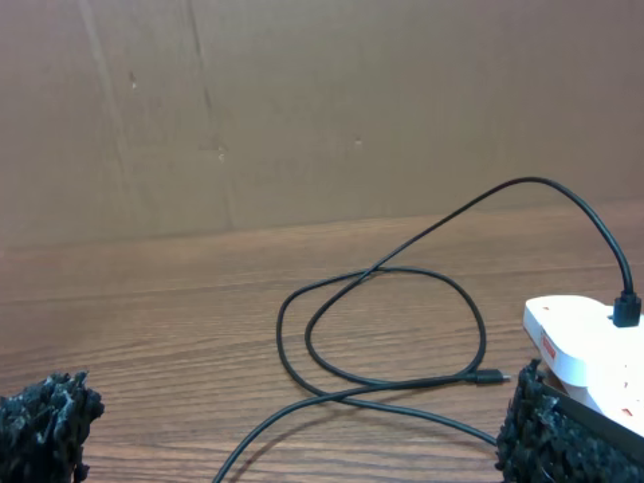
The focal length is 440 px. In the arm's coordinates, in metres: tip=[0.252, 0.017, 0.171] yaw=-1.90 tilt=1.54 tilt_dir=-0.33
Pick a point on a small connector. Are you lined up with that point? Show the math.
Small connector: pixel (628, 302)
Going straight down, the gripper lands: below the picture
Error right in the picture ≈ 0.195 m
Error up in the picture ≈ 0.160 m
Picture right, in the arm's axes = (cos(yaw), sin(yaw)) = (cos(-1.90), sin(-1.90)) = (-0.323, -0.946)
Picture up, in the arm's axes = (-sin(yaw), cos(yaw)) = (0.946, -0.323)
Move = error right × picture right + error up × picture up = 0.195 × (-0.323, -0.946) + 0.160 × (0.946, -0.323) = (0.088, -0.236) m
Goal = tip + move = (0.252, 0.017) + (0.088, -0.236) = (0.340, -0.219) m
Distance to move = √(0.088² + (-0.236)²) = 0.252 m
Lined up (within 0.02 m)? 0.252 ≥ 0.02, so no
